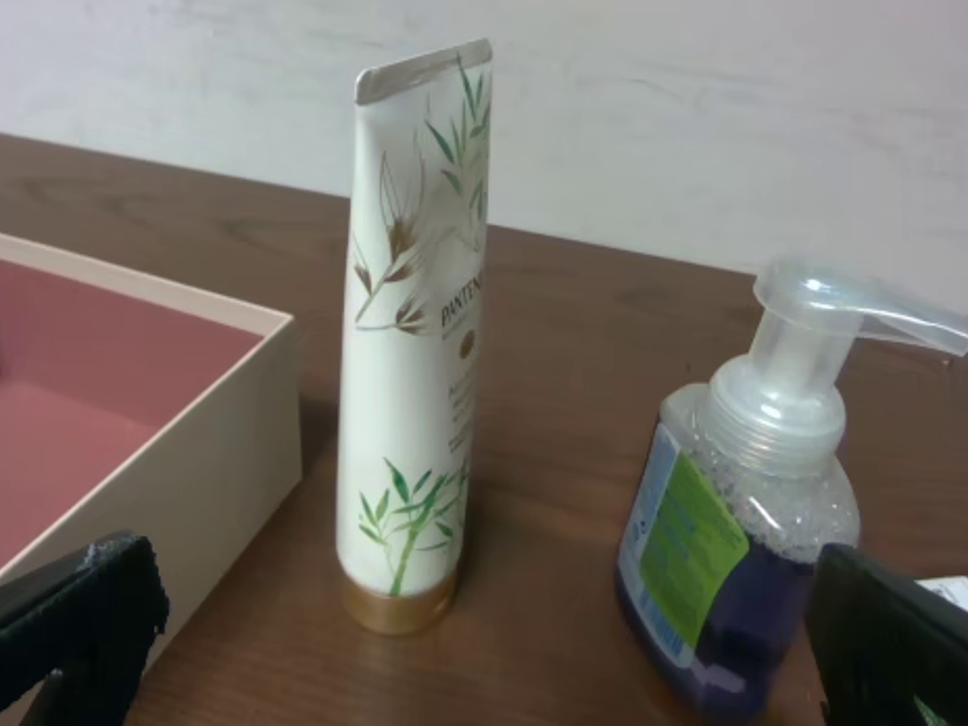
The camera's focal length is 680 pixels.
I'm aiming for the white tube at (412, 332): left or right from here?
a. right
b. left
b
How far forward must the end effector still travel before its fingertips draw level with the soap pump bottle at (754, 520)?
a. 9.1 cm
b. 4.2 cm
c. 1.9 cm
a
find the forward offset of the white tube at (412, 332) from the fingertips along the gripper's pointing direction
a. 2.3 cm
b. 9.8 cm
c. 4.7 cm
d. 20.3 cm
b
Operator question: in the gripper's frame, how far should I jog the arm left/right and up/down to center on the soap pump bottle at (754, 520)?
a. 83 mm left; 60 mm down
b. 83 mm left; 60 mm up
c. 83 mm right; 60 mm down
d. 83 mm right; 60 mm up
c
